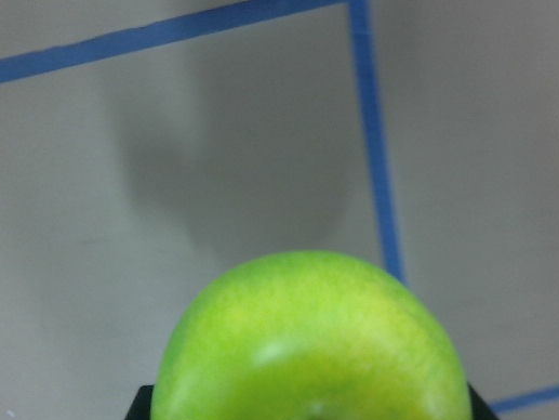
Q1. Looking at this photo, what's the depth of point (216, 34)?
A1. Approximately 0.218 meters.

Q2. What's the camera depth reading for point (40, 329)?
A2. Approximately 0.239 meters.

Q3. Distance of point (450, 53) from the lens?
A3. Approximately 0.233 meters.

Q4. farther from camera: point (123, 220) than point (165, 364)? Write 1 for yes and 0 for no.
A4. 1

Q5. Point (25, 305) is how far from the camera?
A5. Approximately 0.235 meters.

